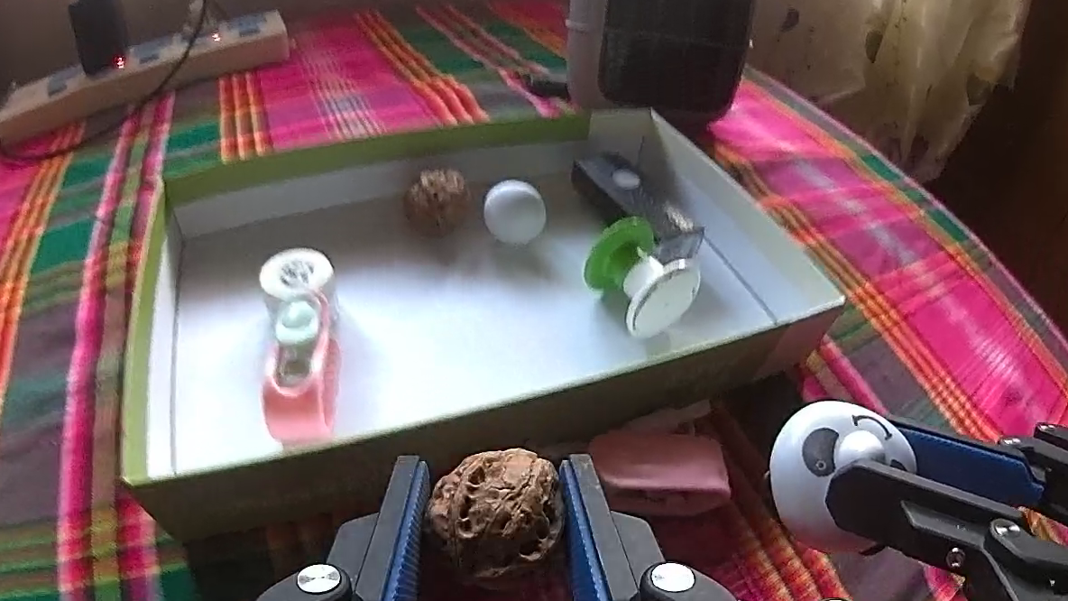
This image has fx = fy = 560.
Q1. width of the white ball at pixel (515, 215)?
1) 2.2 inches 2) 1.0 inches
A1. 2)

